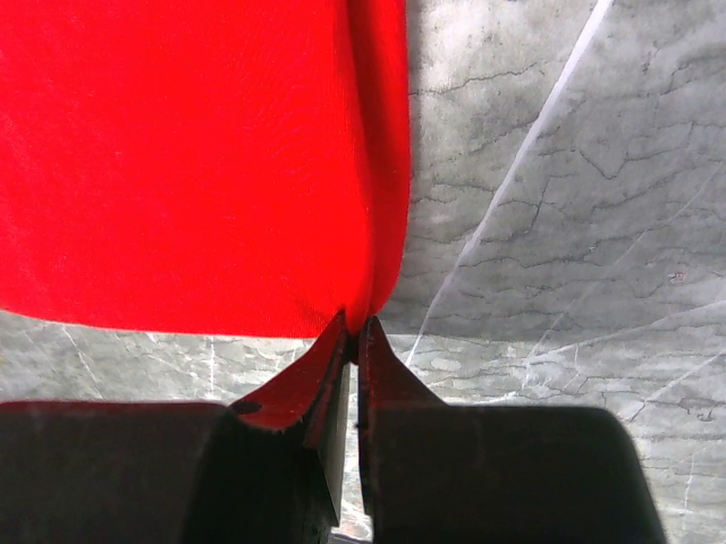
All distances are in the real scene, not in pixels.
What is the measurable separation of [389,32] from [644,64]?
0.159 feet

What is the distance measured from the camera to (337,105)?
0.10 m

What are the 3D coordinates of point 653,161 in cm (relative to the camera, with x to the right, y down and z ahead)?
(5.9, -2.3, 9.3)

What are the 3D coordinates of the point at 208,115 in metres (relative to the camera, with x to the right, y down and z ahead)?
(-0.040, -0.038, 0.108)

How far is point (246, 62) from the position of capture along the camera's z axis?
97 mm

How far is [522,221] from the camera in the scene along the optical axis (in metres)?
0.11

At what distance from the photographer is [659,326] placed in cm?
12.1

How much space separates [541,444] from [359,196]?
0.09 metres

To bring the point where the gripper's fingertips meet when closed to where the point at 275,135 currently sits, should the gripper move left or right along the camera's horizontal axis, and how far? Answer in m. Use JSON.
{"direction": "left", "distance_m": 0.018}

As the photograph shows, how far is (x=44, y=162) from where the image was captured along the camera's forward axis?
0.423 ft

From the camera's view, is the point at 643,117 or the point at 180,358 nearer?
the point at 643,117

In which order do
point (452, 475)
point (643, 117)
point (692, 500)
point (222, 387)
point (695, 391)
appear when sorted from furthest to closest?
point (222, 387)
point (692, 500)
point (695, 391)
point (643, 117)
point (452, 475)

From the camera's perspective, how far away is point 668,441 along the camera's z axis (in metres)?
0.15

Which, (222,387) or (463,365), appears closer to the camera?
(463,365)

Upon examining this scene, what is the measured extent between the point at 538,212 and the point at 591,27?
0.134ft

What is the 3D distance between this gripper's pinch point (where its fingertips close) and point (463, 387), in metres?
0.05

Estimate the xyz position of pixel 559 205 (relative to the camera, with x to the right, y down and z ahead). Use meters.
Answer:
(0.044, -0.015, 0.105)

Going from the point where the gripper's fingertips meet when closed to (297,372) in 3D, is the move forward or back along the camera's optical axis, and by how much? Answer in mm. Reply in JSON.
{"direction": "back", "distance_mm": 55}

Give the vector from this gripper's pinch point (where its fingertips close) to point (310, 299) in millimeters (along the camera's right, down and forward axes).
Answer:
(-14, -9, -10)

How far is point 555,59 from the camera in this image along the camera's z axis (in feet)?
0.28

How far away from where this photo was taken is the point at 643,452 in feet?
0.52

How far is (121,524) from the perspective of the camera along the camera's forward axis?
2.9 cm

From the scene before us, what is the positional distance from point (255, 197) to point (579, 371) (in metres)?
0.11

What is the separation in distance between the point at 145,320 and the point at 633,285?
0.538ft

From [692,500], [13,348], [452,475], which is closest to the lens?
[452,475]

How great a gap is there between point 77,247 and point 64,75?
0.06 metres

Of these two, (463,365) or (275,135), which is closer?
(275,135)
